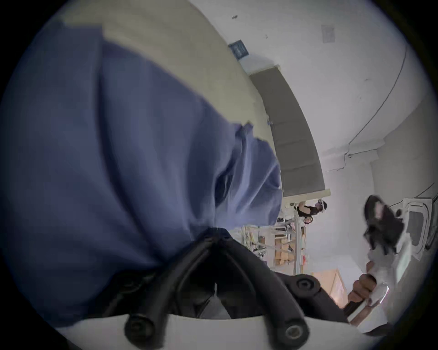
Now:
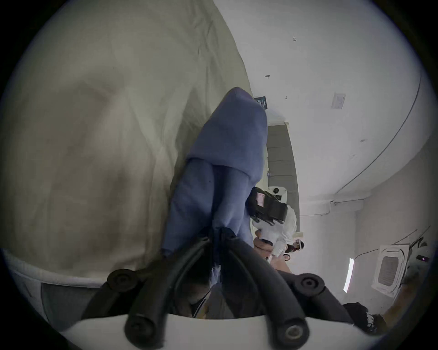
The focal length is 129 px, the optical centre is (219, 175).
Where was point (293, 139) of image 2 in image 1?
[290, 85]
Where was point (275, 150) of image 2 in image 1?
[271, 95]
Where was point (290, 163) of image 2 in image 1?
[293, 105]
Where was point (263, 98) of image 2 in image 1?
[240, 42]
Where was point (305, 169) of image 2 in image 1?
[312, 120]
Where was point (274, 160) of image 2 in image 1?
[272, 106]
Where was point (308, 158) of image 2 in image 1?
[312, 107]
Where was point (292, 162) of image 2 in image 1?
[296, 104]
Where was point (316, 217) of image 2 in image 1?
[333, 173]
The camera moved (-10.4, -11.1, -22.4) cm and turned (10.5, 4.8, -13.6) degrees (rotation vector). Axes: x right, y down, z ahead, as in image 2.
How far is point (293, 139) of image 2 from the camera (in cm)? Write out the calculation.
Match in image 1: (290, 85)
Lens distortion: too large to triangulate
Depth by eye ≈ 159.2 cm
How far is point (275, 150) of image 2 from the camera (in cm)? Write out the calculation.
Match in image 1: (271, 95)
Lens distortion: too large to triangulate
Depth by eye ≈ 118.3 cm
